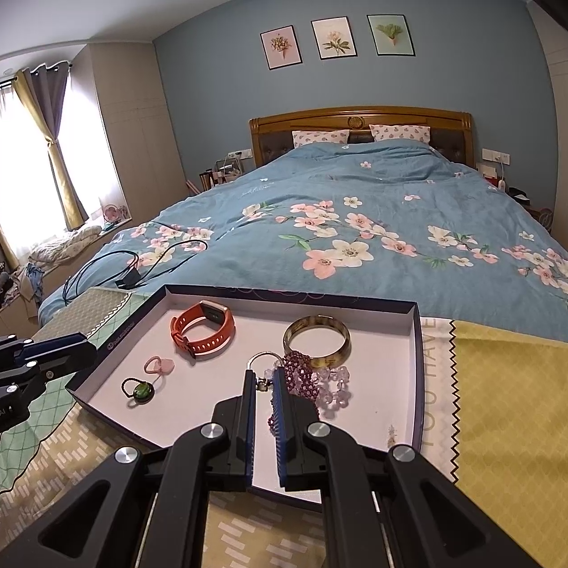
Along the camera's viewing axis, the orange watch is 11 in out.
